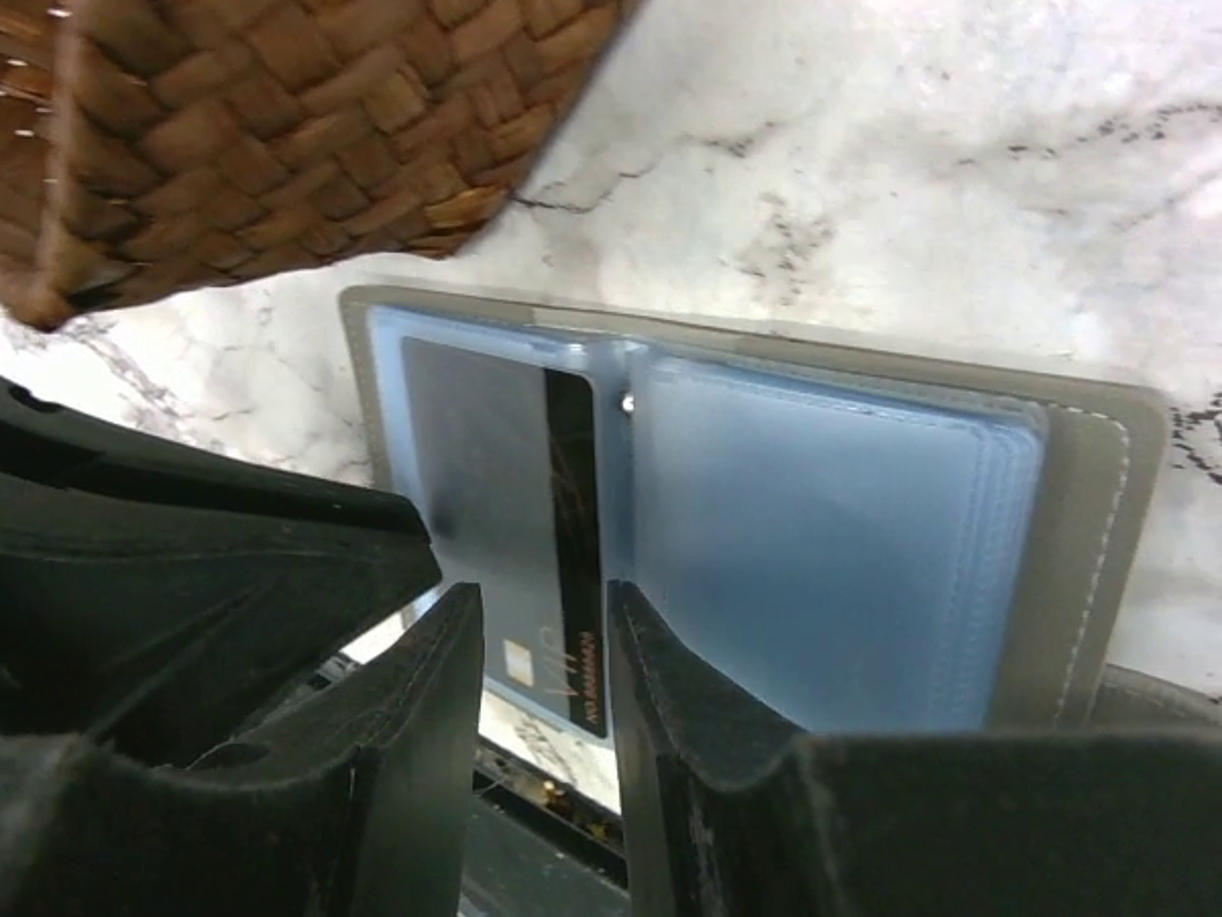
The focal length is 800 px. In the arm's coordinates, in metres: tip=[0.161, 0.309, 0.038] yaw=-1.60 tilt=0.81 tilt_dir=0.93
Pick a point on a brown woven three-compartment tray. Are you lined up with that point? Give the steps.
Brown woven three-compartment tray: at (125, 151)
Going straight down, the gripper lands at: (594, 567)
Error right in the image ≈ -0.009 m
Error up in the image ≈ 0.079 m
Image right, in the arm's axes = (cos(yaw), sin(yaw)) = (cos(-1.60), sin(-1.60)) = (-0.029, -1.000)
Image up, in the arm's axes = (-sin(yaw), cos(yaw)) = (1.000, -0.029)
Move = error right * image right + error up * image up = -0.009 * (-0.029, -1.000) + 0.079 * (1.000, -0.029) = (0.079, 0.007) m
Goal = tip + move = (0.161, 0.309) + (0.079, 0.007) = (0.240, 0.316) m
Distance to move = sqrt(0.079^2 + 0.007^2) = 0.079 m
Lined up (within 0.02 m)? 0.079 >= 0.02, so no
